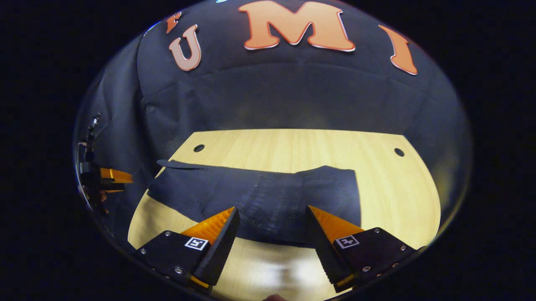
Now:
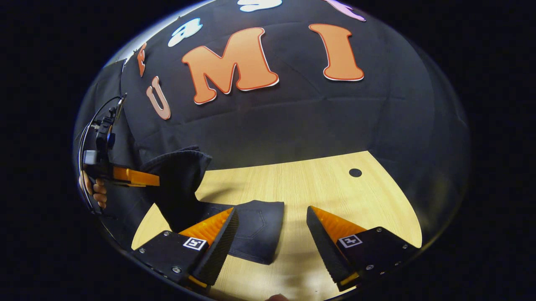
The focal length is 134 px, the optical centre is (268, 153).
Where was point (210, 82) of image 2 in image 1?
[275, 30]
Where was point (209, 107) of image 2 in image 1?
[263, 54]
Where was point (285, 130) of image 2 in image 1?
[346, 96]
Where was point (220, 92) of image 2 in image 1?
[284, 41]
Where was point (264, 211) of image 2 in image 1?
[339, 180]
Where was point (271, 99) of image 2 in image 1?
[341, 62]
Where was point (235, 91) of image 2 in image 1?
[305, 44]
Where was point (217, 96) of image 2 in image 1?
[280, 44]
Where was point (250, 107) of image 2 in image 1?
[318, 63]
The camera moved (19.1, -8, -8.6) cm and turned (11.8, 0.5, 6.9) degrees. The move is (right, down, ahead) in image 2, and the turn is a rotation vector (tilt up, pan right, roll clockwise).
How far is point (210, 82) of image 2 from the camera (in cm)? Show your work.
In image 1: (275, 30)
Lens distortion: too large to triangulate
Depth ≈ 41.9 cm
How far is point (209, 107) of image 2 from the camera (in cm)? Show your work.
In image 1: (263, 54)
Lens distortion: too large to triangulate
Depth ≈ 49.6 cm
